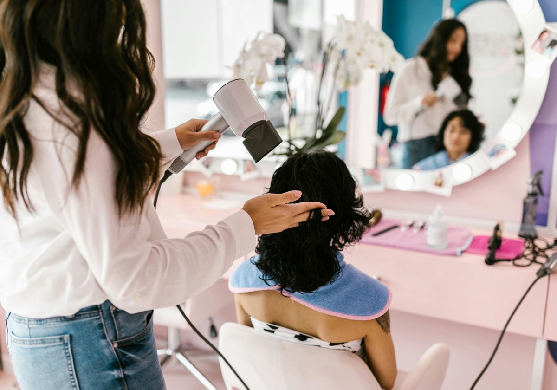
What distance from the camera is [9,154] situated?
0.65 m

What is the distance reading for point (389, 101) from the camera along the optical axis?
1844mm

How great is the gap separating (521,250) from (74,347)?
4.42ft

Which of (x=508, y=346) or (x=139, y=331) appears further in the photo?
(x=508, y=346)

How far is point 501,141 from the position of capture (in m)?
1.69

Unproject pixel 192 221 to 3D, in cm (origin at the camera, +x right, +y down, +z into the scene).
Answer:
(-34, 11, 190)

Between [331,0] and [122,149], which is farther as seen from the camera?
[331,0]

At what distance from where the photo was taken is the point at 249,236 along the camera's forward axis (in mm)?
804

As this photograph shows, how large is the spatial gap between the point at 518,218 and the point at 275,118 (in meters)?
1.03

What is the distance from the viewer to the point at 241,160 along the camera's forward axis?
2.18m

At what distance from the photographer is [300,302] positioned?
1.08 m

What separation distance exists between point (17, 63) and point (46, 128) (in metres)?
0.10

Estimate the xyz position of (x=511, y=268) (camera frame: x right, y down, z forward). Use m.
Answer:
(0.70, 0.22, 1.43)

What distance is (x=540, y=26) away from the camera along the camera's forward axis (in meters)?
1.58

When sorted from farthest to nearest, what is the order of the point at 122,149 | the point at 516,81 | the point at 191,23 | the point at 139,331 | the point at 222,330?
1. the point at 191,23
2. the point at 516,81
3. the point at 222,330
4. the point at 139,331
5. the point at 122,149

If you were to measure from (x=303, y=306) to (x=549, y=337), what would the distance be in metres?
0.84

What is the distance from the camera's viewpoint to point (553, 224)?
168 centimetres

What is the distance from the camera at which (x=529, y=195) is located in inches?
63.3

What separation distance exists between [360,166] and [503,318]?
2.55 ft

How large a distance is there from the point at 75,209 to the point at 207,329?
6.10 feet

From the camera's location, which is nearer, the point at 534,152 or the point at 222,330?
the point at 222,330

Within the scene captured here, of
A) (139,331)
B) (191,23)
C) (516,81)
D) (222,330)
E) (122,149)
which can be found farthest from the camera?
(191,23)

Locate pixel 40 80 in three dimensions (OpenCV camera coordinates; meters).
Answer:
(-0.33, -0.16, 0.66)
